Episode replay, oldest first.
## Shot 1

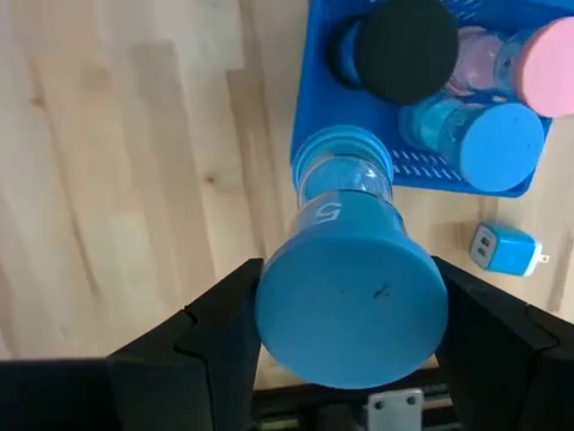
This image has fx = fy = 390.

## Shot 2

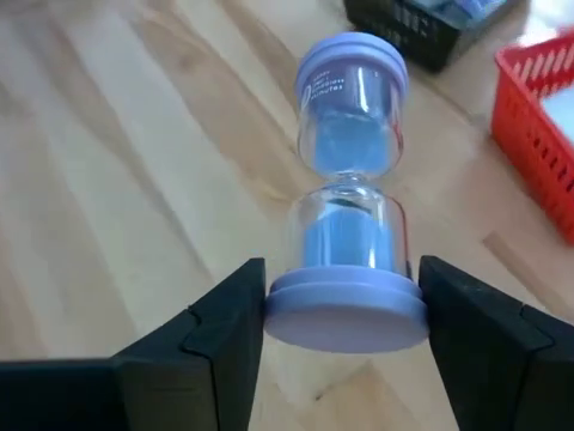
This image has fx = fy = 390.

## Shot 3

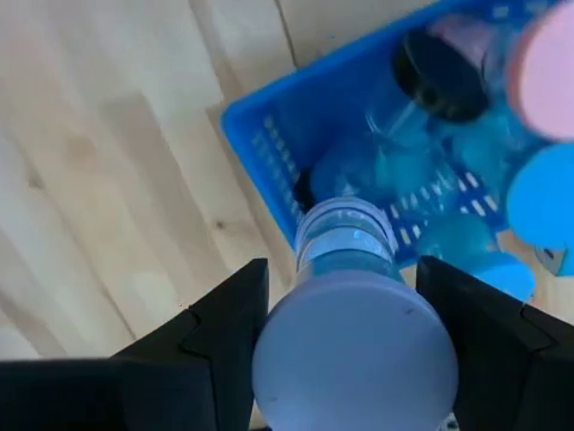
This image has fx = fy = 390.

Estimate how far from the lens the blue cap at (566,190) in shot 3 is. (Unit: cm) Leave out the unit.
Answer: 13.8
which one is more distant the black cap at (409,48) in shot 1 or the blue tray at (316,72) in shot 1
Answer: blue tray
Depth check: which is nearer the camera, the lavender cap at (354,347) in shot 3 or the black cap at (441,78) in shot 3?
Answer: lavender cap
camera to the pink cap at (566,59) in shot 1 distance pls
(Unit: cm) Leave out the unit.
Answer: 16.8
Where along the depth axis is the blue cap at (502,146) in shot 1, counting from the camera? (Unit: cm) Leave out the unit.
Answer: 18.1
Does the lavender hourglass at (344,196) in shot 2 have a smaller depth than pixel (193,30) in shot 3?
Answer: Yes.
